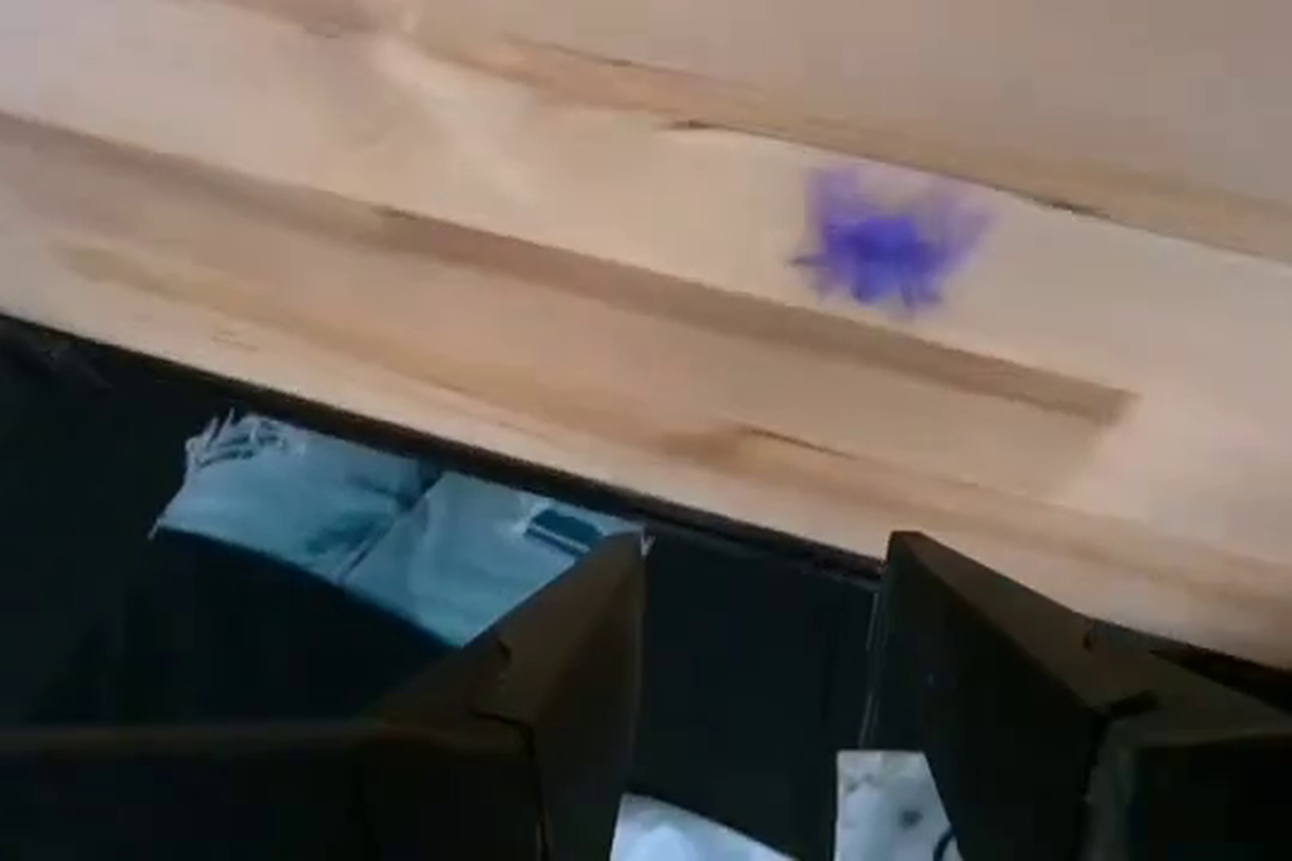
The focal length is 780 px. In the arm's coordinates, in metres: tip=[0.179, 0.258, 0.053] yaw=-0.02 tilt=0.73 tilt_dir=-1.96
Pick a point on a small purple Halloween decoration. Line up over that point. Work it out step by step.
Small purple Halloween decoration: at (888, 240)
Spot straight below the gripper: (856, 293)
Gap right in the image: about 0.003 m
Gap up in the image: about 0.013 m
Image right, in the arm's axes = (cos(yaw), sin(yaw)) = (cos(-0.02), sin(-0.02)) = (1.000, -0.020)
Image up, in the arm's axes = (-sin(yaw), cos(yaw)) = (0.020, 1.000)
Move = gap right * image right + gap up * image up = 0.003 * (1.000, -0.020) + 0.013 * (0.020, 1.000) = (0.003, 0.013) m
New position = tip + move = (0.179, 0.258) + (0.003, 0.013) = (0.182, 0.271) m
Length of the move = sqrt(0.003^2 + 0.013^2) = 0.013 m
Lined up before the move (within 0.02 m)? 0.013 < 0.02, so yes
